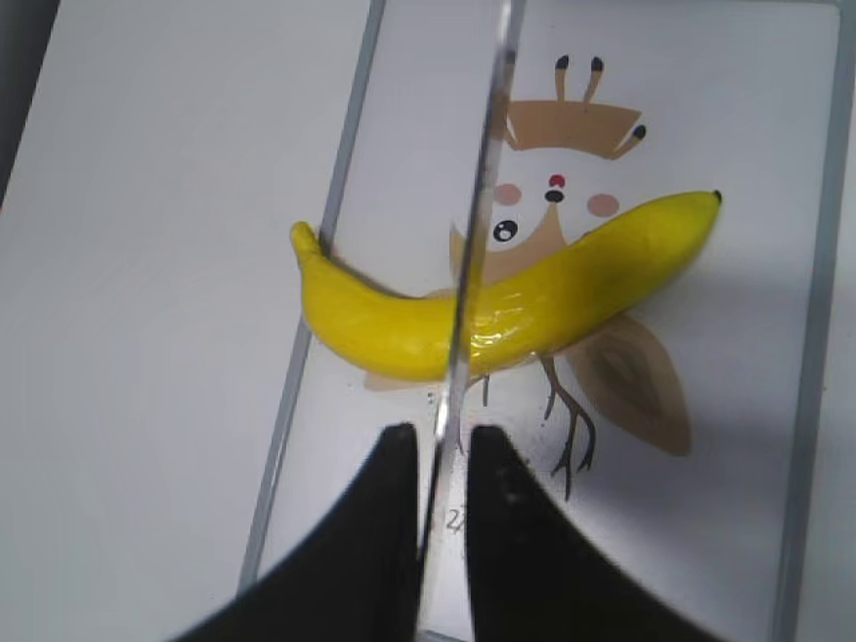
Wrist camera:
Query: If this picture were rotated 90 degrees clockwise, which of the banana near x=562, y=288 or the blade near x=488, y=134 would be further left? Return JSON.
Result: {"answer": "the banana"}
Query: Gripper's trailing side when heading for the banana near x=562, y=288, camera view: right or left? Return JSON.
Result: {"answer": "left"}
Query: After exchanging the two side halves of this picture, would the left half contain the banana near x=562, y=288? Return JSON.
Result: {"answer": "yes"}
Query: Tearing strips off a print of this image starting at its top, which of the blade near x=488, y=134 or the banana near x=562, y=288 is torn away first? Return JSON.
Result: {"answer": "the blade"}
